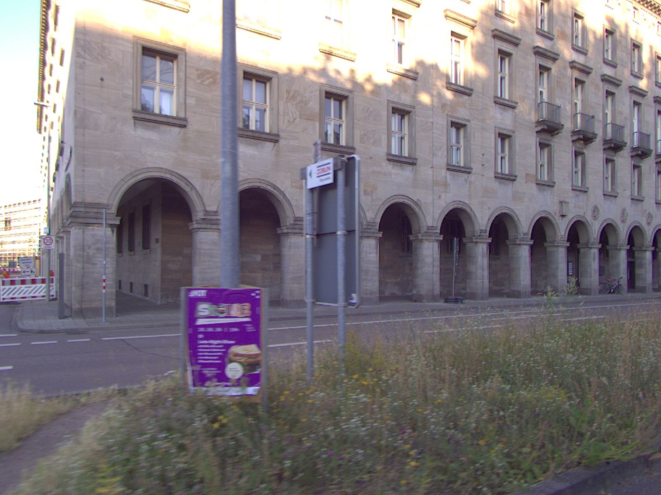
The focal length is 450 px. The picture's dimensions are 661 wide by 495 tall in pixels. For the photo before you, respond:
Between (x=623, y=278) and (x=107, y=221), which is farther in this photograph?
(x=623, y=278)

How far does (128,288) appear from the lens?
2331 centimetres

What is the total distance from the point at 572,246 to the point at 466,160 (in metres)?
16.9

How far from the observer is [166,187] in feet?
60.0

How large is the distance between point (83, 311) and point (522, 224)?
22448 millimetres

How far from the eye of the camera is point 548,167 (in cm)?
2767

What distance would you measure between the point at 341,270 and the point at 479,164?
21237 mm

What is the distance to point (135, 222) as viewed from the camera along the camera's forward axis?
2186cm

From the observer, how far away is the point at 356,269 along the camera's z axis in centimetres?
468

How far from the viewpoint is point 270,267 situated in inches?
824

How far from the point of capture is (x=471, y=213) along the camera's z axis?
2368 cm

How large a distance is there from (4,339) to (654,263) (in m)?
42.1

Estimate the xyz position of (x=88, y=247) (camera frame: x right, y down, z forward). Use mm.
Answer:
(-7465, -5, 13529)

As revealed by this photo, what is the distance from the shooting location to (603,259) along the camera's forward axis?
125ft

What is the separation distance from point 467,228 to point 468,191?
73.6 inches

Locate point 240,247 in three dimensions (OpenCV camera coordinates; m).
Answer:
(-4.06, 0.01, 20.07)

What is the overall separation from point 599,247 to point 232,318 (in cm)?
4031

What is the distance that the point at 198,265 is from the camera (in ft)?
50.9

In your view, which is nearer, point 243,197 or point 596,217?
point 243,197

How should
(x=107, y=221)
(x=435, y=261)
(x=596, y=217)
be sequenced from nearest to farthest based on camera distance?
(x=107, y=221) < (x=435, y=261) < (x=596, y=217)

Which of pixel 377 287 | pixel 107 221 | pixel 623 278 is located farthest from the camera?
pixel 623 278

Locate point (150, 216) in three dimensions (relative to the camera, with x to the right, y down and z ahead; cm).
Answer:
(-785, -129, 1929)

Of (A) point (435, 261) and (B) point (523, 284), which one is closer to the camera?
(A) point (435, 261)
